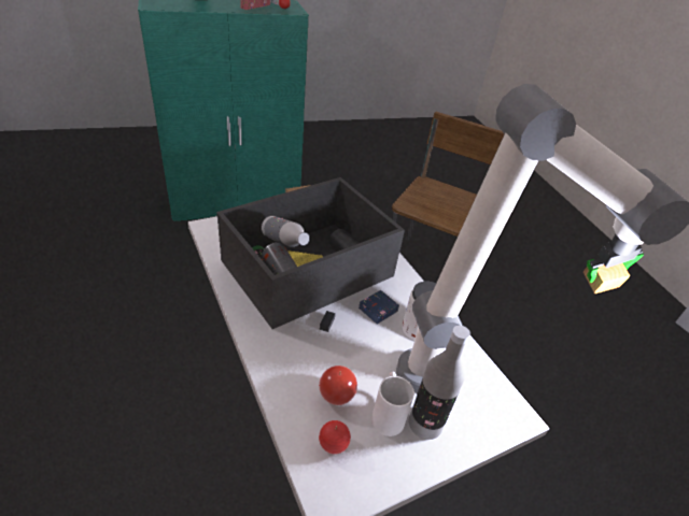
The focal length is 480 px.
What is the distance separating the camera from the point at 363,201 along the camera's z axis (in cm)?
138.0

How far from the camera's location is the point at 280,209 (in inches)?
54.07

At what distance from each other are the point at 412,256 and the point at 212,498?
1.742 metres

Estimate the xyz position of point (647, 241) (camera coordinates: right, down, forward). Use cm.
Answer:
(47.2, -2.6, 74.6)

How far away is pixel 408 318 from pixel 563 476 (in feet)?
4.259

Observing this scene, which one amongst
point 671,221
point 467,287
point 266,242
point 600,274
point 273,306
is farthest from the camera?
point 266,242

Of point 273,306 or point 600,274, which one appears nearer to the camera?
point 600,274

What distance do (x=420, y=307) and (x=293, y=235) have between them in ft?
1.223

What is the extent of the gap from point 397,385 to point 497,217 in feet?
1.360

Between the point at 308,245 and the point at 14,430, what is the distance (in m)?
1.444

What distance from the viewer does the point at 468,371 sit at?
3.796ft

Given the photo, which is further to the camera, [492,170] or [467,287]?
[467,287]

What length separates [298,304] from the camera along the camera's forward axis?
1.200m

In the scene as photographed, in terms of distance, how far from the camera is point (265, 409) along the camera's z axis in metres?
1.027

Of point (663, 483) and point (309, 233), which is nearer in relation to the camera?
point (309, 233)

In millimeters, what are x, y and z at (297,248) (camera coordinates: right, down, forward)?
(-141, -28, 1441)

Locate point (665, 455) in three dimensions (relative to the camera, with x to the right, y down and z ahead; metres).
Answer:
(1.392, 0.856, 2.077)

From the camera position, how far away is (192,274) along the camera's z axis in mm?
2637

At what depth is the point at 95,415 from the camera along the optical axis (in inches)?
77.08

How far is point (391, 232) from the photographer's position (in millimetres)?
1269

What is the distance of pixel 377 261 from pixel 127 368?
1.439 m

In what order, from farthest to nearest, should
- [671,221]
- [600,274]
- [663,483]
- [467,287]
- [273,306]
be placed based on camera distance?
1. [663,483]
2. [273,306]
3. [600,274]
4. [467,287]
5. [671,221]

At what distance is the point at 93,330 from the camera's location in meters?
2.282
